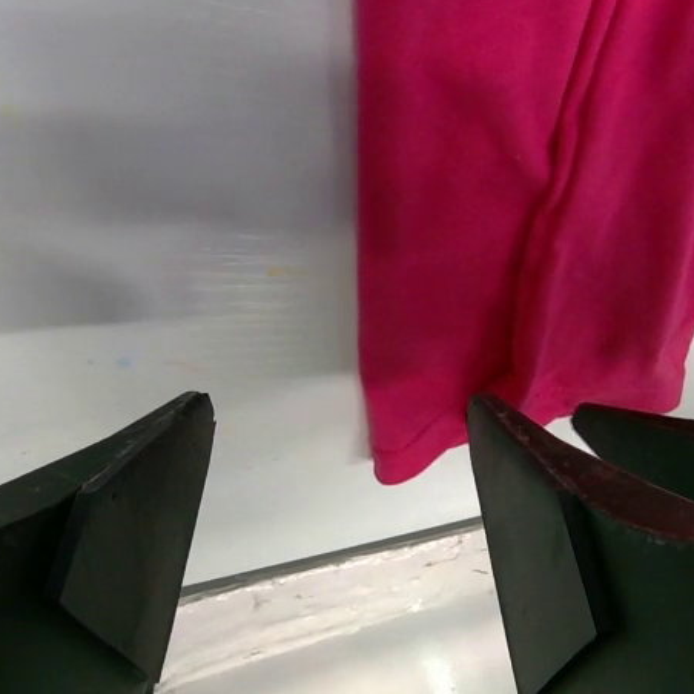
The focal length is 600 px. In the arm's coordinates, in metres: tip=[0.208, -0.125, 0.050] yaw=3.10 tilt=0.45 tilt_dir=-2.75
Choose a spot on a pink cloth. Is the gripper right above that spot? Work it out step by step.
Pink cloth: at (578, 118)
Spot straight below the gripper: (285, 305)
Gap right in the picture ≈ 0.087 m
Gap up in the picture ≈ 0.046 m
Picture right, in the arm's axes = (cos(yaw), sin(yaw)) = (cos(3.10), sin(3.10)) = (-0.999, 0.042)
Picture up, in the arm's axes = (-sin(yaw), cos(yaw)) = (-0.042, -0.999)
Move = gap right × picture right + gap up × picture up = 0.087 × (-0.999, 0.042) + 0.046 × (-0.042, -0.999) = (-0.089, -0.042) m
Goal = tip + move = (0.208, -0.125) + (-0.089, -0.042) = (0.119, -0.167) m
Distance to move = √((-0.089)² + (-0.042)²) = 0.098 m
Lined up (within 0.02 m)? 0.098 ≥ 0.02, so no
